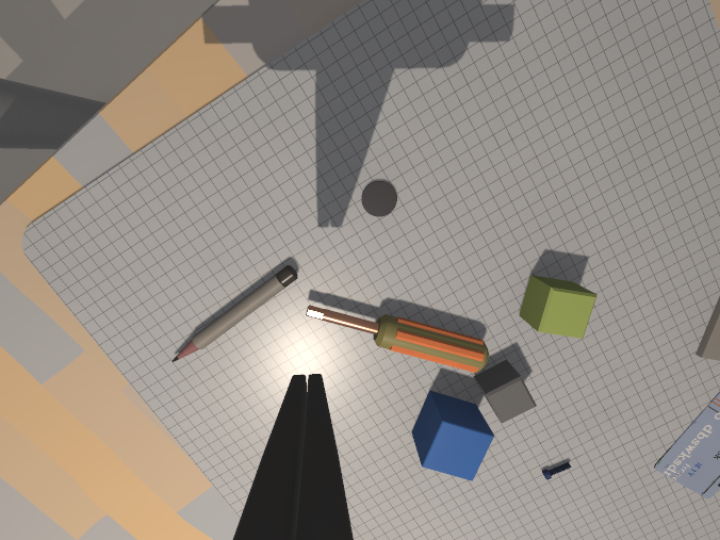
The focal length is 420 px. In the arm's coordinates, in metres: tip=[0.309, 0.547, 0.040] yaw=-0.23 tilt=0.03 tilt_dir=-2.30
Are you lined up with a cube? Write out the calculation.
Cube: pixel (451, 436)
Going straight down, the gripper lands at: (314, 317)
Error right in the picture ≈ 0.080 m
Error up in the picture ≈ -0.071 m
Picture right, in the arm's axes = (cos(yaw), sin(yaw)) = (cos(-0.23), sin(-0.23)) = (0.974, -0.228)
Picture up, in the arm's axes = (-sin(yaw), cos(yaw)) = (0.228, 0.974)
Move = error right · picture right + error up · picture up = 0.080 · (0.974, -0.228) + (-0.071) · (0.228, 0.974) = (0.062, -0.087) m
New position = tip + move = (0.309, 0.547) + (0.062, -0.087) = (0.371, 0.460) m
Distance to move = √(0.062² + (-0.087)²) = 0.107 m
Lined up (within 0.02 m)? 0.107 ≥ 0.02, so no
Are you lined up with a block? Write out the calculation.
Block: pixel (505, 391)
Going straight down, the gripper lands at: (314, 317)
Error right in the picture ≈ 0.116 m
Error up in the picture ≈ -0.048 m
Picture right, in the arm's axes = (cos(yaw), sin(yaw)) = (cos(-0.23), sin(-0.23)) = (0.974, -0.228)
Picture up, in the arm's axes = (-sin(yaw), cos(yaw)) = (0.228, 0.974)
Move = error right · picture right + error up · picture up = 0.116 · (0.974, -0.228) + (-0.048) · (0.228, 0.974) = (0.102, -0.073) m
New position = tip + move = (0.309, 0.547) + (0.102, -0.073) = (0.411, 0.474) m
Distance to move = √(0.102² + (-0.073)²) = 0.125 m
Lined up (within 0.02 m)? 0.125 ≥ 0.02, so no
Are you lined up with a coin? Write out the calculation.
Coin: pixel (379, 198)
Going straight down, the gripper lands at: (314, 317)
Error right in the picture ≈ 0.042 m
Error up in the picture ≈ 0.070 m
Picture right, in the arm's axes = (cos(yaw), sin(yaw)) = (cos(-0.23), sin(-0.23)) = (0.974, -0.228)
Picture up, in the arm's axes = (-sin(yaw), cos(yaw)) = (0.228, 0.974)
Move = error right · picture right + error up · picture up = 0.042 · (0.974, -0.228) + 0.070 · (0.228, 0.974) = (0.057, 0.059) m
New position = tip + move = (0.309, 0.547) + (0.057, 0.059) = (0.366, 0.606) m
Distance to move = √(0.057² + 0.059²) = 0.082 m
Lined up (within 0.02 m)? 0.082 ≥ 0.02, so no
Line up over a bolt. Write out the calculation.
Bolt: pixel (555, 470)
Going straight down, the gripper lands at: (314, 317)
Error right in the picture ≈ 0.165 m
Error up in the picture ≈ -0.124 m
Picture right, in the arm's axes = (cos(yaw), sin(yaw)) = (cos(-0.23), sin(-0.23)) = (0.974, -0.228)
Picture up, in the arm's axes = (-sin(yaw), cos(yaw)) = (0.228, 0.974)
Move = error right · picture right + error up · picture up = 0.165 · (0.974, -0.228) + (-0.124) · (0.228, 0.974) = (0.132, -0.158) m
New position = tip + move = (0.309, 0.547) + (0.132, -0.158) = (0.441, 0.389) m
Distance to move = √(0.132² + (-0.158)²) = 0.206 m
Already lined up (within 0.02 m)? 0.206 ≥ 0.02, so no
